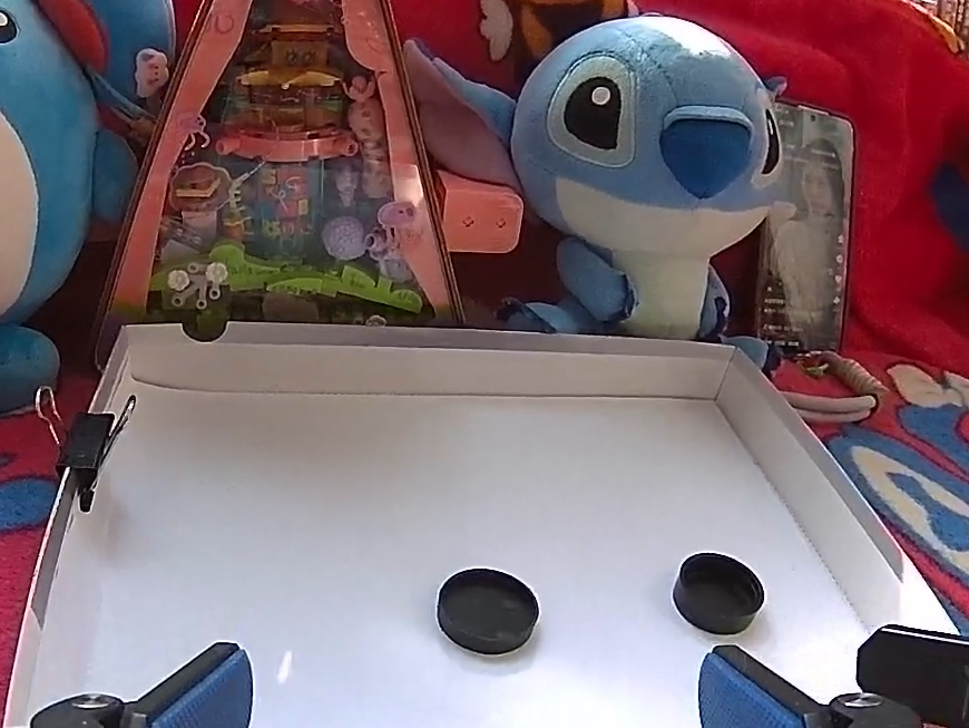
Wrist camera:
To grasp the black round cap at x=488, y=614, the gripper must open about 3 cm.
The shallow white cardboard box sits 32 cm from the camera.
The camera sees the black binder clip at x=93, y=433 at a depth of 27 cm.
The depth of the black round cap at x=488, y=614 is 28 cm.
